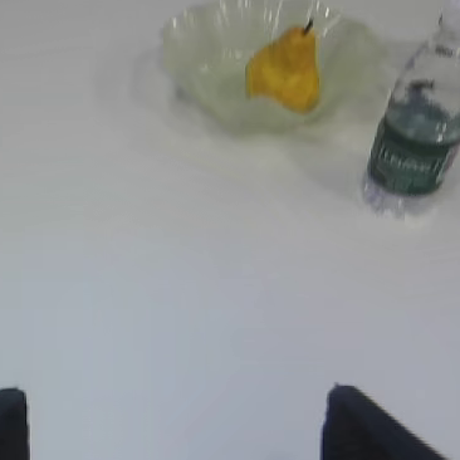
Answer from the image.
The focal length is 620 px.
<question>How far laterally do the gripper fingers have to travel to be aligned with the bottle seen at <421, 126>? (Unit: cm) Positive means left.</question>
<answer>-17.7</answer>
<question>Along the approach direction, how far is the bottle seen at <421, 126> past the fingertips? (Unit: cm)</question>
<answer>34.6</answer>
